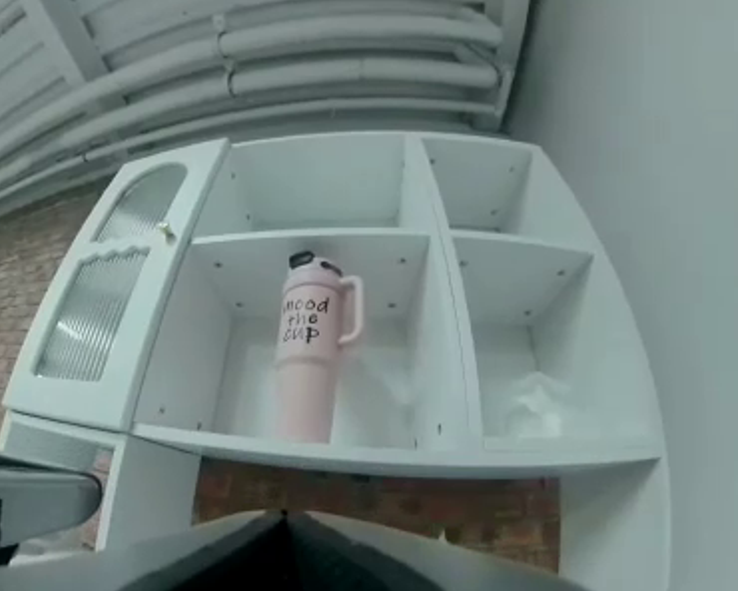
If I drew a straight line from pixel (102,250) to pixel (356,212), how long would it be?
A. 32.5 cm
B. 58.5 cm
B
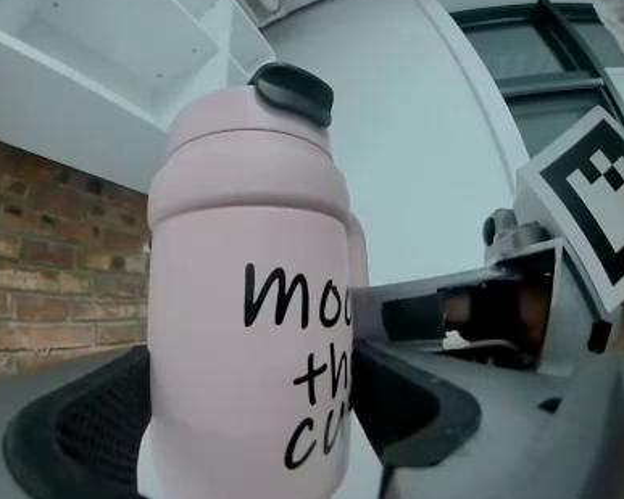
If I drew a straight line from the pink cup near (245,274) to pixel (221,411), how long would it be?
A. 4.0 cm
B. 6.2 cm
A
